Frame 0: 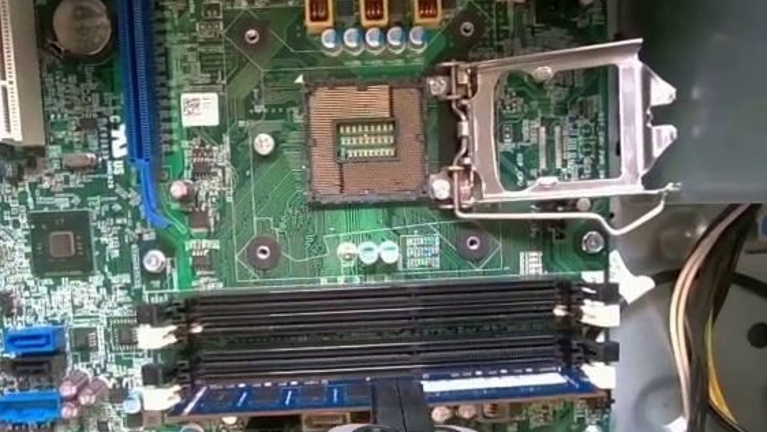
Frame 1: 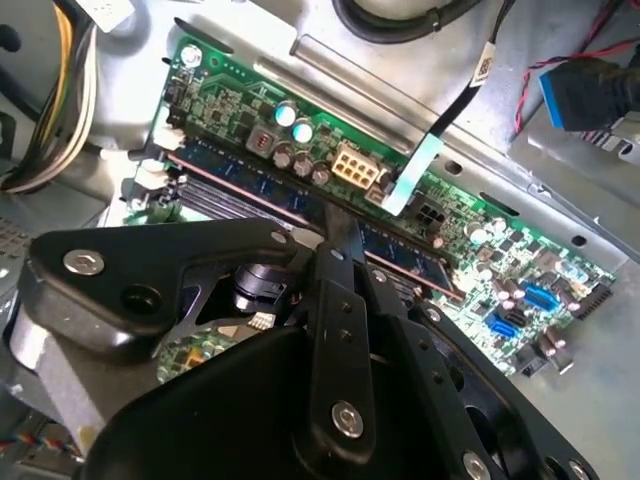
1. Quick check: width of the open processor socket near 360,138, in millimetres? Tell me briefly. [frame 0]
About 40 mm.
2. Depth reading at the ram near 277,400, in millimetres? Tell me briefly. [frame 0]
Depth: 173 mm.
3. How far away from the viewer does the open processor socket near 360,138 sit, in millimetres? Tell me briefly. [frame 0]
Somewhere near 189 mm.
